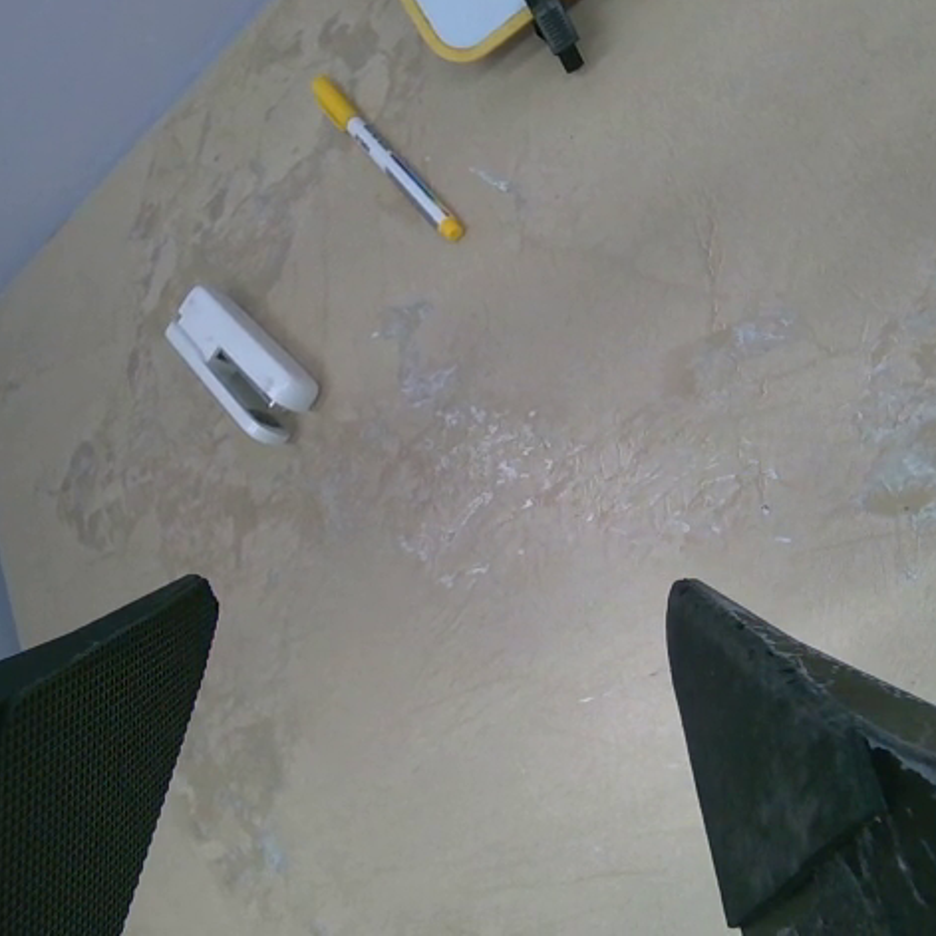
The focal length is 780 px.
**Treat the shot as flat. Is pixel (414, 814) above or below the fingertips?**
below

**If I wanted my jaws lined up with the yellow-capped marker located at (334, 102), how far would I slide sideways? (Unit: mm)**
71mm left

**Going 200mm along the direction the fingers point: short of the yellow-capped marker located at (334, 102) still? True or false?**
true

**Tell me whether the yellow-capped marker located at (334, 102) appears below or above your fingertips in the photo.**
above

